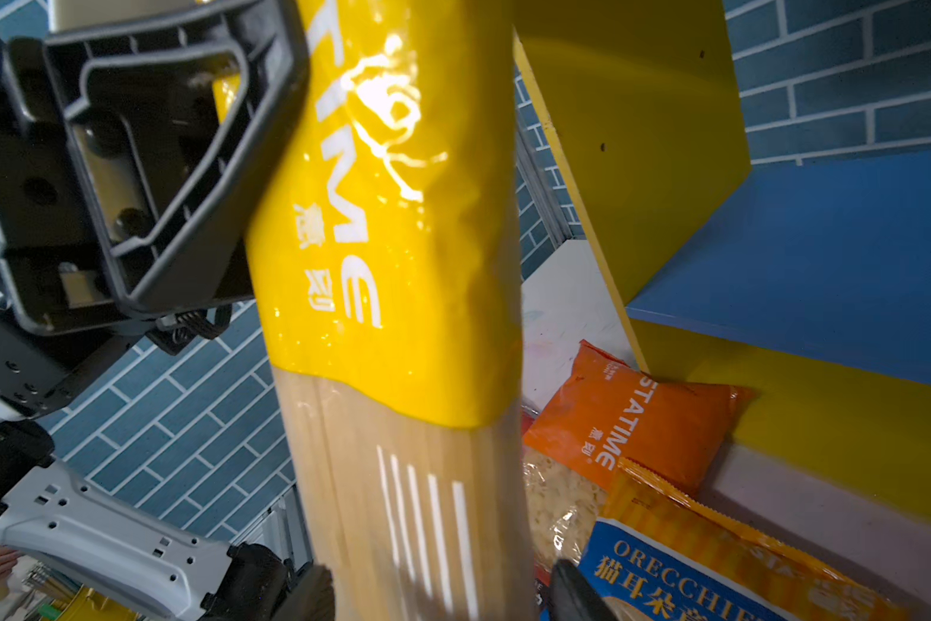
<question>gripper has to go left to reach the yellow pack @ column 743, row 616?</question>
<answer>No</answer>
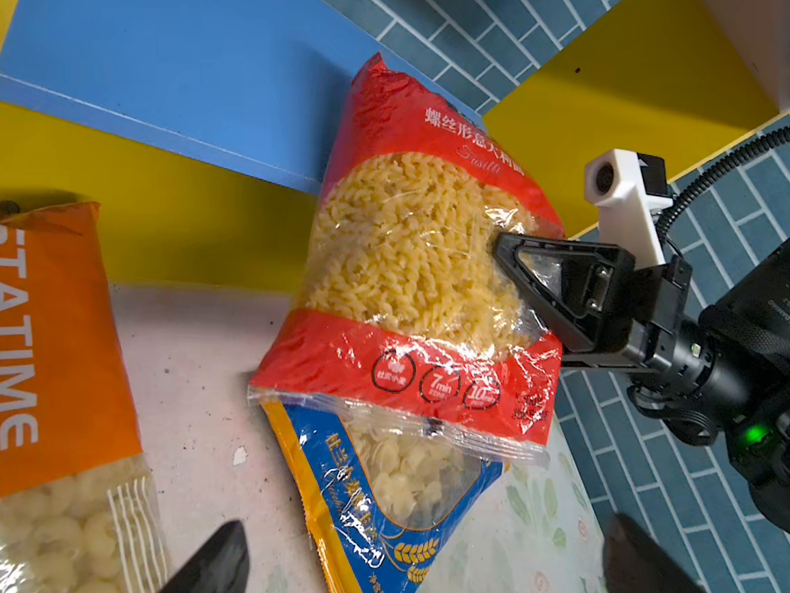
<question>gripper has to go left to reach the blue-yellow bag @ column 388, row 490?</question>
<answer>Yes</answer>
